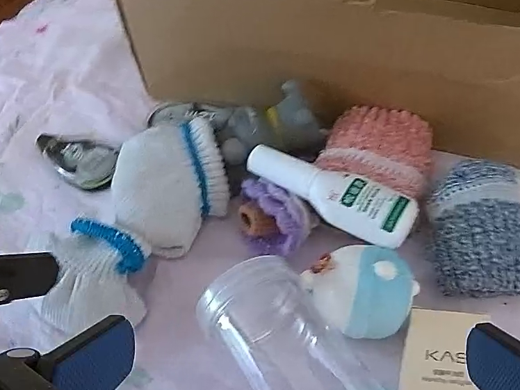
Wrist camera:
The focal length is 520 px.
Q1. Which way should the camera turn, right or left, for the white bottle at 341,197 to leave the frame before whatever is at the centre of the current view does?
A1. left

Q2. To help someone find the white bottle at 341,197, should I tell them to look right of the flat beige card at 442,375 in the image?
A2. no

